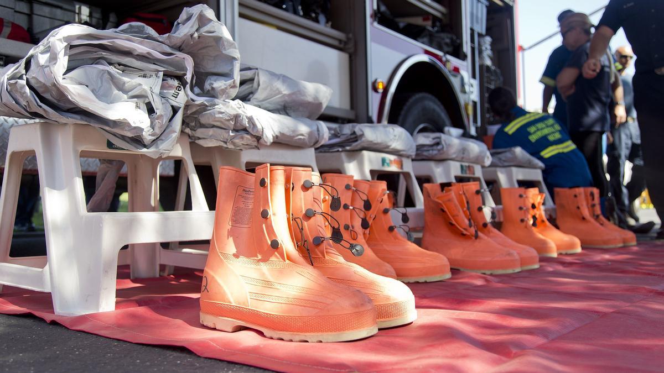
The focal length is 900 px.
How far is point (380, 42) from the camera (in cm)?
306.4
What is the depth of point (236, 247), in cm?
166.8
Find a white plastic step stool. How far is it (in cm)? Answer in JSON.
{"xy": [239, 162], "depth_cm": 212.0}
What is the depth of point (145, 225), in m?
1.775
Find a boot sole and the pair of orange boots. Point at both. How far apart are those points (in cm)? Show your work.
Boot sole: pixel (282, 334), depth ≈ 153.7 cm
Pair of orange boots: pixel (291, 264), depth ≈ 162.1 cm
Gap across the image ≈ 11.3 cm
Depth gap = 162.1 - 153.7 = 8.4 cm
Total distance = √(gap across the image² + depth gap²) = √(11.3² + 8.4²) = 14.1 cm
